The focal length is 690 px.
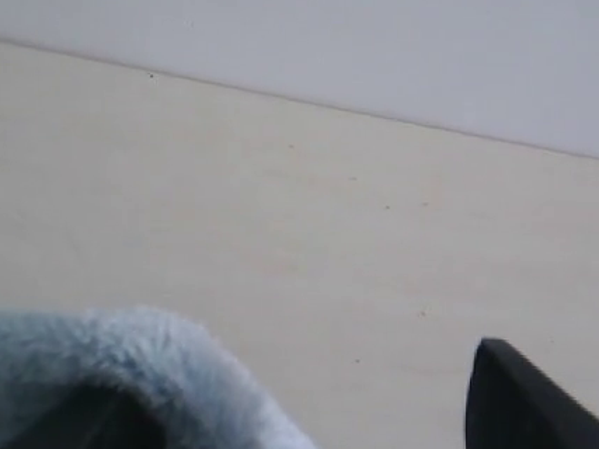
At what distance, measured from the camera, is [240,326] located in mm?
342

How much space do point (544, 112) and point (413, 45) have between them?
0.364 ft

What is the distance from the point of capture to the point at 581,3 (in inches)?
13.79

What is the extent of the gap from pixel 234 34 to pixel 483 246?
0.623ft

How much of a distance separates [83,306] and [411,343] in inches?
6.51

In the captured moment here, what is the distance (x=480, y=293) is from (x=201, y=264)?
0.160 m

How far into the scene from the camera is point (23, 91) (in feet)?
1.229

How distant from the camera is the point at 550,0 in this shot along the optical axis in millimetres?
349

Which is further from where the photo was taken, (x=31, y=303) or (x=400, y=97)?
(x=400, y=97)

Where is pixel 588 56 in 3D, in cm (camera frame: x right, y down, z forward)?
(16.4, -9.5, 38.7)

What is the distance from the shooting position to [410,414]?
34.5 centimetres

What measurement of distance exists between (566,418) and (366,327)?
0.903ft

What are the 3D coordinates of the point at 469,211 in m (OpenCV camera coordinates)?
(0.105, -0.008, 0.423)

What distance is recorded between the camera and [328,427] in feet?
1.081

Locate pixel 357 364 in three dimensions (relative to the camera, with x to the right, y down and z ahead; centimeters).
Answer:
(2.9, 7.0, 35.0)

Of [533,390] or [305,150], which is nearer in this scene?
[533,390]

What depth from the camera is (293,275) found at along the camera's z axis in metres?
0.364

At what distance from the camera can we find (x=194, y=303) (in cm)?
34.1

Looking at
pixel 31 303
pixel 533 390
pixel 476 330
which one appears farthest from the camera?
pixel 476 330

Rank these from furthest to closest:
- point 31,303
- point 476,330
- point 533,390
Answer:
point 476,330, point 31,303, point 533,390

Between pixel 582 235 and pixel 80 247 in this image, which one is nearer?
pixel 80 247

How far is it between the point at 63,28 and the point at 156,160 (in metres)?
0.085

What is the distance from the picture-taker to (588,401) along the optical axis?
1.244 feet
